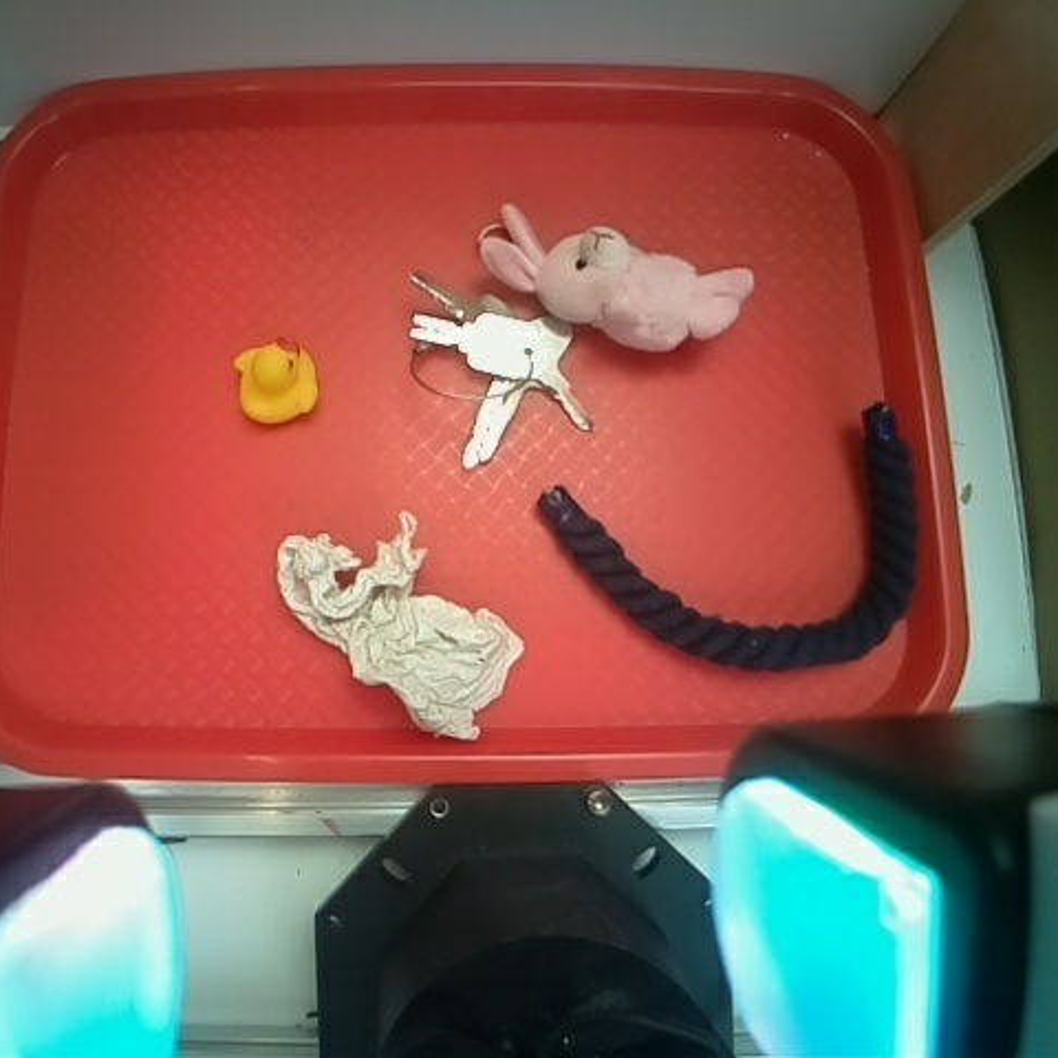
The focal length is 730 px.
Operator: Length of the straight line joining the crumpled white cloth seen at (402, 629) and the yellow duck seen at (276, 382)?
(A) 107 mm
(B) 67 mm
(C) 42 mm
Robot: A
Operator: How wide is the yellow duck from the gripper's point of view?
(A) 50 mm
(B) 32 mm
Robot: B
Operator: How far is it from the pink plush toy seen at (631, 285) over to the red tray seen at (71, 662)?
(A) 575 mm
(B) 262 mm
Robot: B
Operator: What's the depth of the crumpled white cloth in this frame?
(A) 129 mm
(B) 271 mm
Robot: B
